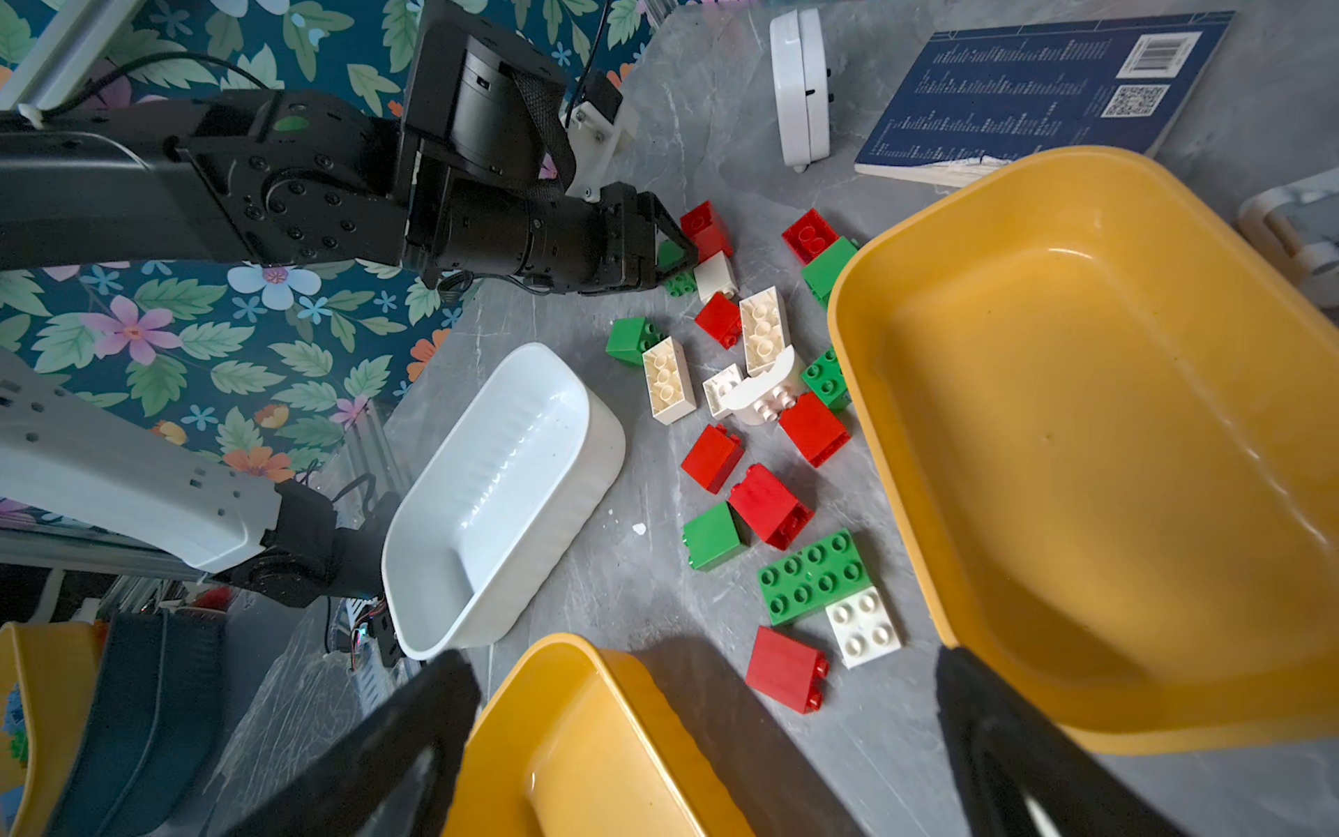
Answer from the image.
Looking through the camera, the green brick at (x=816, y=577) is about 11 inches away.
